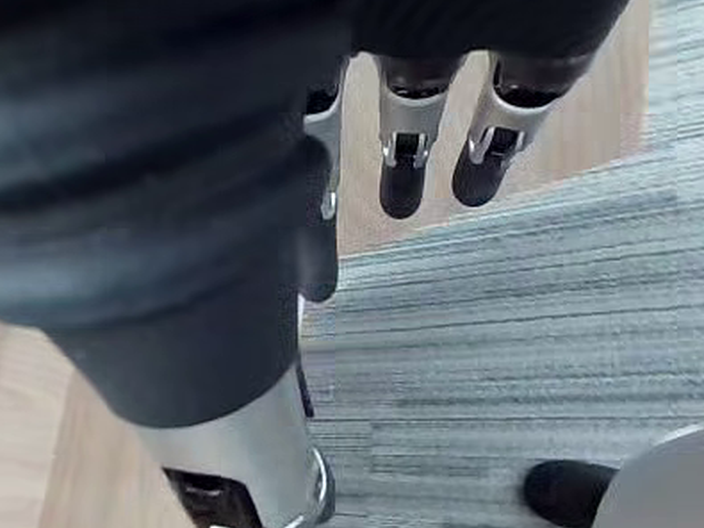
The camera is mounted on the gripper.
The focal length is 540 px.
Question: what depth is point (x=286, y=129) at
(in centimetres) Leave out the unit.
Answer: 6.7

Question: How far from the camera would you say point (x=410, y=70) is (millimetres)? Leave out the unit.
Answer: 129

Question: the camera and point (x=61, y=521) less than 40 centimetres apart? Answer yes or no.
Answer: No

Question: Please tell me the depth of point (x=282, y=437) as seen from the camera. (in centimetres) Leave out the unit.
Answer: 8.9

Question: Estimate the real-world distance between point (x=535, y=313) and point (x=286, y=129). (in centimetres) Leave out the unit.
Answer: 59.9

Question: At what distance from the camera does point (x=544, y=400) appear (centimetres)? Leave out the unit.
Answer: 57.7

